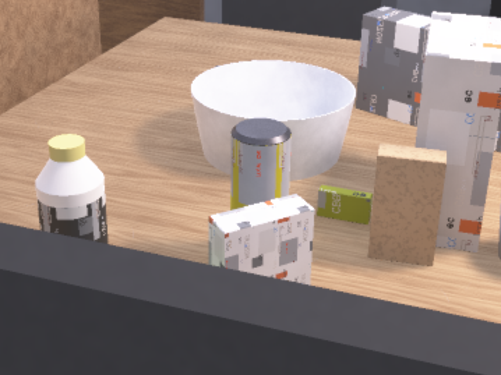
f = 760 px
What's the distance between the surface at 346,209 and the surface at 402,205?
4 in
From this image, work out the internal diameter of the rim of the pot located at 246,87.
8 in
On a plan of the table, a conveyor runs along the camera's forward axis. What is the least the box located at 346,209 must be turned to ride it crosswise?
19 degrees
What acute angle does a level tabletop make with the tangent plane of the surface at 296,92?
80 degrees
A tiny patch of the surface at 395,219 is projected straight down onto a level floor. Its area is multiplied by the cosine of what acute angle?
90 degrees
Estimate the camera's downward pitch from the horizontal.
29 degrees
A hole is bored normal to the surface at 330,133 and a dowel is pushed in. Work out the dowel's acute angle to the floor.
9 degrees
